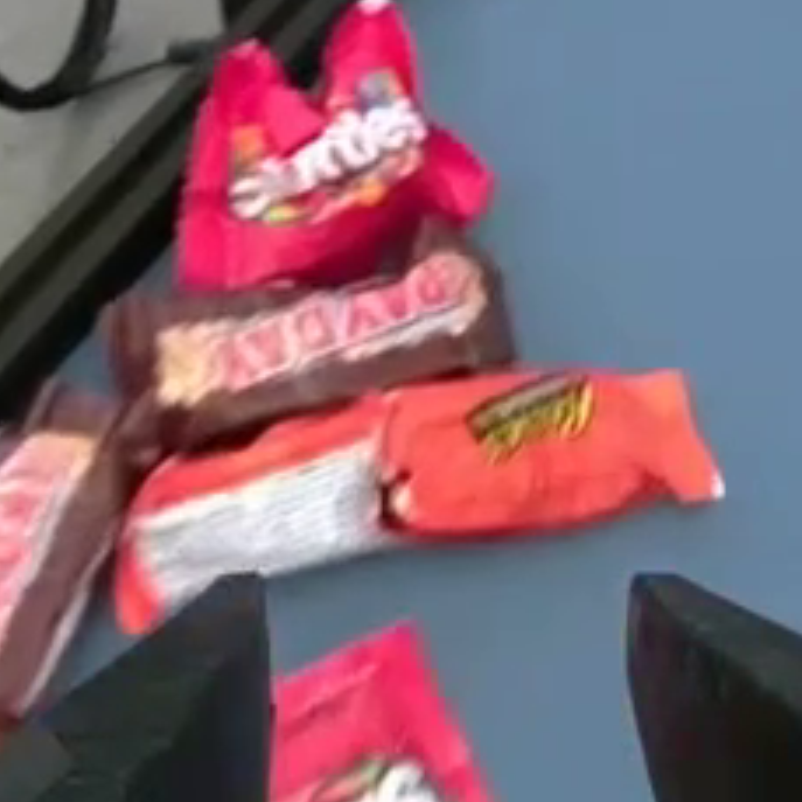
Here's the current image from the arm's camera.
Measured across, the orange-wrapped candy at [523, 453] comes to 34 mm.
